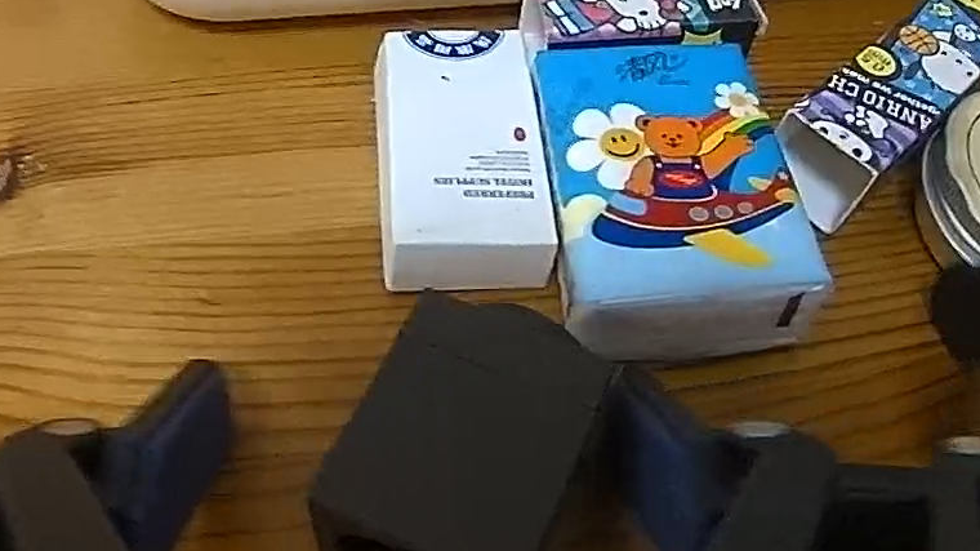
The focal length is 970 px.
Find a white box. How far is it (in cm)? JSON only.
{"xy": [462, 159], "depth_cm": 18.5}
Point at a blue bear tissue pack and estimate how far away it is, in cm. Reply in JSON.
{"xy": [675, 201], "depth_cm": 17.0}
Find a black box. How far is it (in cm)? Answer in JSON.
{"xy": [462, 467], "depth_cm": 12.5}
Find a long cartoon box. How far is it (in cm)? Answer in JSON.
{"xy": [918, 85], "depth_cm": 19.2}
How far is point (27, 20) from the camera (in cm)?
23.3
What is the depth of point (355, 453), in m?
0.126
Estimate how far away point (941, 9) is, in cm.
21.1
